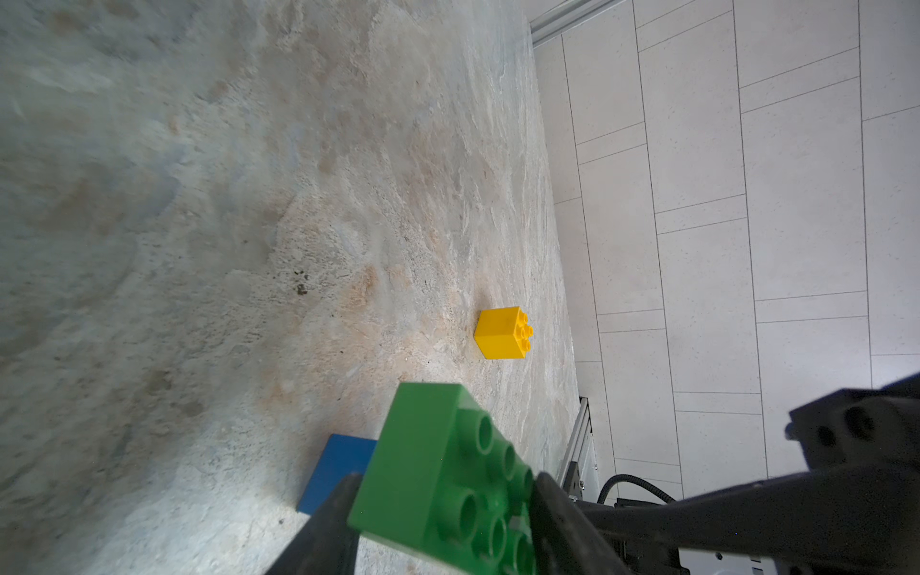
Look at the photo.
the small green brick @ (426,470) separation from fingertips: 0.033 m
